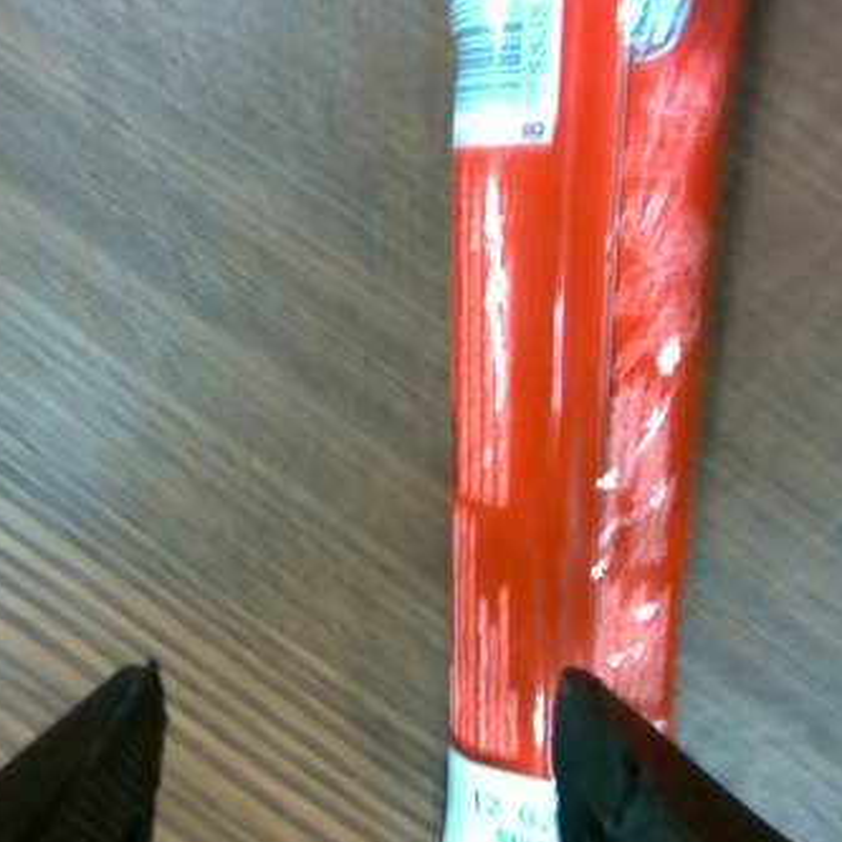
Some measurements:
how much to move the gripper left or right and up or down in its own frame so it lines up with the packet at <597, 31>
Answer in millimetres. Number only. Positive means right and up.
[25, 71]
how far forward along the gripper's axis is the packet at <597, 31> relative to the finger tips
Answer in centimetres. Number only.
2.2
